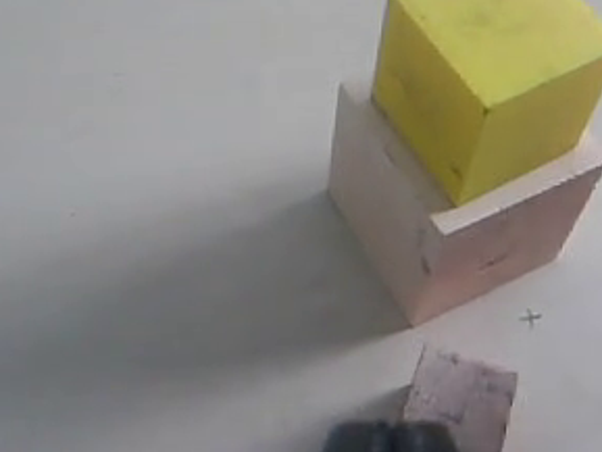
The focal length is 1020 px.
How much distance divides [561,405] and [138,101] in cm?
24.1

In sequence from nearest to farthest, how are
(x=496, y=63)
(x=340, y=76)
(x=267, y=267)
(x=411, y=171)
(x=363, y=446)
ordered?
(x=363, y=446), (x=496, y=63), (x=411, y=171), (x=267, y=267), (x=340, y=76)

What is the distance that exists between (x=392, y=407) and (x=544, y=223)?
0.10 meters

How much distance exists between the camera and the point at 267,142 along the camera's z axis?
48.8 centimetres

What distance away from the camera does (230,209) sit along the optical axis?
1.537 ft

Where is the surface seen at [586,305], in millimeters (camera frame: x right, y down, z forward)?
(128, 36, 451)

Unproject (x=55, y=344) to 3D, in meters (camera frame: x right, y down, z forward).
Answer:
(-0.100, 0.049, 0.431)

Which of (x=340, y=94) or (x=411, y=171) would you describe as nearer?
(x=411, y=171)

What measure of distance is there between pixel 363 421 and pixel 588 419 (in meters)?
0.10

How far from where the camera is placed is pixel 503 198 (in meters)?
0.38

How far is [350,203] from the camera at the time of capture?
1.484 feet

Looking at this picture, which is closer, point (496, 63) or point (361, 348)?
point (496, 63)

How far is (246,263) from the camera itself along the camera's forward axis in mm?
454

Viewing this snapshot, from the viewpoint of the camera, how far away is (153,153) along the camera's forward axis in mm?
482

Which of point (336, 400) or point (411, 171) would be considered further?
point (336, 400)

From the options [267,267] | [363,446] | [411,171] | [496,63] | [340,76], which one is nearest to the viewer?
[363,446]

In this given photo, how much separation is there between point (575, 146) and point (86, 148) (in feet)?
0.73

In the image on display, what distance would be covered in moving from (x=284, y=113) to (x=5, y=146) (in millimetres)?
128

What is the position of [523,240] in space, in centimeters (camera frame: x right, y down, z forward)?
(9.3, 0.6, 42.1)

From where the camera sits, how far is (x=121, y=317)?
0.44m

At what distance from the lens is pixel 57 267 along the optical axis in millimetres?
449

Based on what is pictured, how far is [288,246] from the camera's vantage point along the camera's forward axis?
46.0 cm

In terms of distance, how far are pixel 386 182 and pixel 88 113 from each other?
6.43 inches
